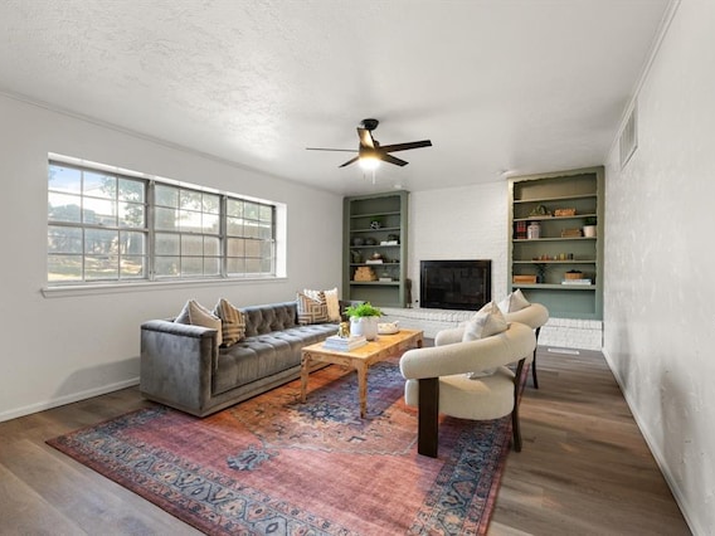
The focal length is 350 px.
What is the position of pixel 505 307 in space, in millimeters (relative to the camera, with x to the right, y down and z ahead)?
(1439, 384, 3290)

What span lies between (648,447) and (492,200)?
4.16m

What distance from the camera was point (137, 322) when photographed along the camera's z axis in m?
3.68

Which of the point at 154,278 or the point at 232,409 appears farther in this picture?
the point at 154,278

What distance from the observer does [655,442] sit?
2.10 m

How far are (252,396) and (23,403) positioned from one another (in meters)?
1.77

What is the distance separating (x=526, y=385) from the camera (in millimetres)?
3443

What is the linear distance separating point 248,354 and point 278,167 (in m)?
2.78

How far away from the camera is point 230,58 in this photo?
231 centimetres

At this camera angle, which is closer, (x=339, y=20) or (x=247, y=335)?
(x=339, y=20)

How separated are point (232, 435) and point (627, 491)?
7.96 feet

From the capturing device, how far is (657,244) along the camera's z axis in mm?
2085

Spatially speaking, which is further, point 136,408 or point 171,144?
point 171,144

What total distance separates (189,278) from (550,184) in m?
5.39

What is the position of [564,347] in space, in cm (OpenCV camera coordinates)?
(297, 114, 482)

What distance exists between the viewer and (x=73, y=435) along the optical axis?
2.50m

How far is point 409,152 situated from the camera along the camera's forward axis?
425 cm

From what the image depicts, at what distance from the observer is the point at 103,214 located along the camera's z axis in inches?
141

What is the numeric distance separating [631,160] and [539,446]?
2471 mm

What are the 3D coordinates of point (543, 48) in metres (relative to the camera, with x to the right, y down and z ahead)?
(1.18, -1.39, 2.14)

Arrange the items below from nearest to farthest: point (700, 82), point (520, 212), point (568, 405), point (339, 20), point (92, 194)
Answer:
point (700, 82) → point (339, 20) → point (568, 405) → point (92, 194) → point (520, 212)

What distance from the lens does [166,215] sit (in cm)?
414

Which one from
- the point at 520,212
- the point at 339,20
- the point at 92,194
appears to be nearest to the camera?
the point at 339,20
